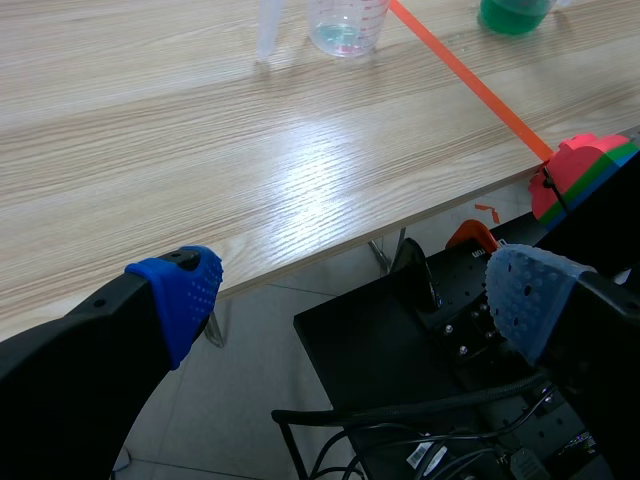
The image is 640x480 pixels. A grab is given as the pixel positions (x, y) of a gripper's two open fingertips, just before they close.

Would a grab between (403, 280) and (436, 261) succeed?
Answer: Yes

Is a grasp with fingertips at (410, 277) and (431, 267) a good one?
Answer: Yes

